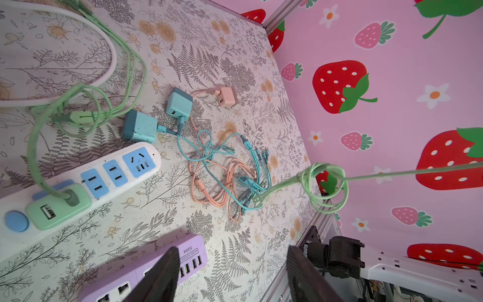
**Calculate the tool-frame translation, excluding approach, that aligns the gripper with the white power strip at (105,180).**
To line the gripper up with the white power strip at (105,180) in its own frame, it should move 0.168 m to the left and 0.035 m down.

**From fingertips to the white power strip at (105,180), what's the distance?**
The white power strip at (105,180) is 0.209 m away.

